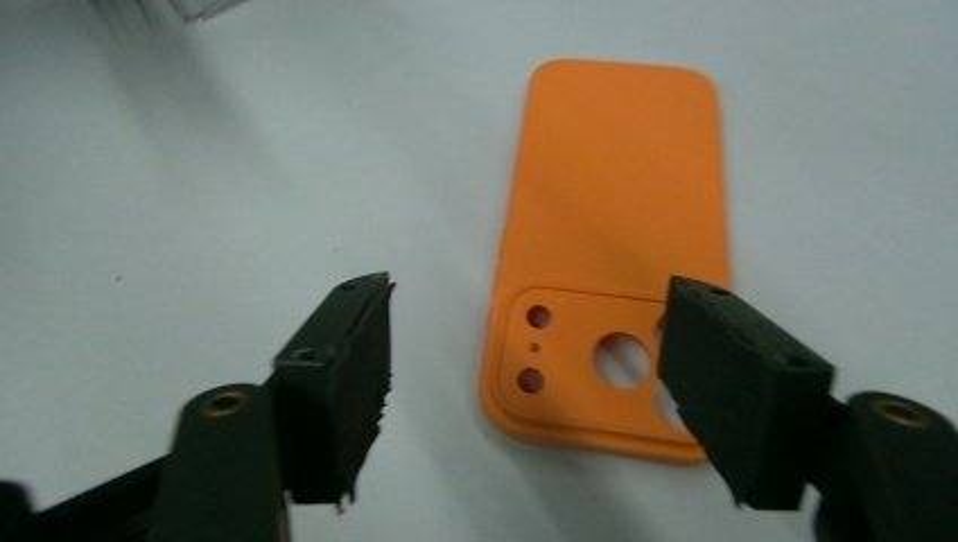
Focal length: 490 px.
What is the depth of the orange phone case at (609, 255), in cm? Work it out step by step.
Real span ≈ 7.3 cm
Endpoints: (501, 240), (727, 272)
Apparent span = sqrt((727 - 501)^2 + (272 - 240)^2) = 228 px
Depth = focal length * real span / apparent span = 490 * 7.3 / 228 = 15.7 cm
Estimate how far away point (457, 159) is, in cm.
19.8
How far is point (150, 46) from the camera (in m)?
0.246
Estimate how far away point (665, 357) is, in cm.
9.9
